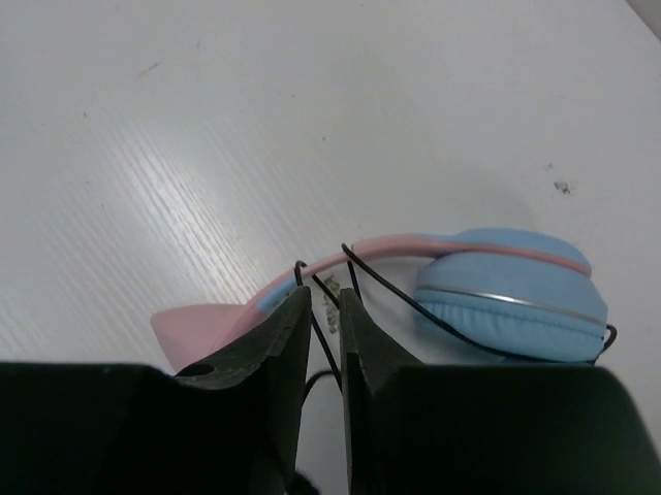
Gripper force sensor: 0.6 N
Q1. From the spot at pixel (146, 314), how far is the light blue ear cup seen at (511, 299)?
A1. roughly 177 mm

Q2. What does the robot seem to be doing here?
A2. Reaching to grasp the headphones or their cable

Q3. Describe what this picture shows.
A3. Dark gripper fingers reach toward a pair of pink and light blue headphones with a black cable, lying on a scuffed white surface.

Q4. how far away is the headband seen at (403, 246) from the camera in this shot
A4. roughly 206 mm

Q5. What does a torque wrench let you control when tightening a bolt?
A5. How much turning force is applied

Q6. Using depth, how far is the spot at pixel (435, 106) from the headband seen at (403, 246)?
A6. roughly 107 mm

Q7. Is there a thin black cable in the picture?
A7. Yes, there is.

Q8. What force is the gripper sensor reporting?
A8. The gripper force sensor reports 0.6 N.

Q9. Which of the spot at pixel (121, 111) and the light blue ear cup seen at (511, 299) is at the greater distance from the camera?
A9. the spot at pixel (121, 111)

